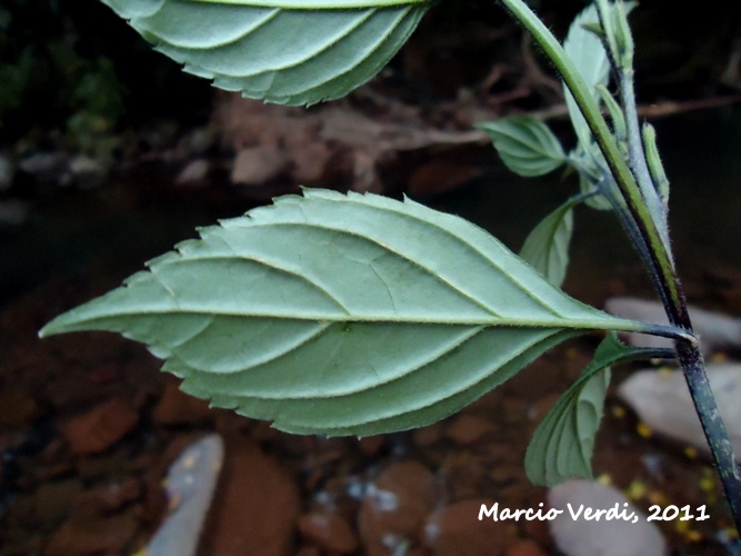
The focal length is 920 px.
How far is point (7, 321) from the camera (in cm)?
118.5
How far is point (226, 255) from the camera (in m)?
0.412
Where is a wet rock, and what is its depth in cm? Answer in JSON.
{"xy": [100, 427], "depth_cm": 99.1}
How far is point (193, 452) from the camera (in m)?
0.934
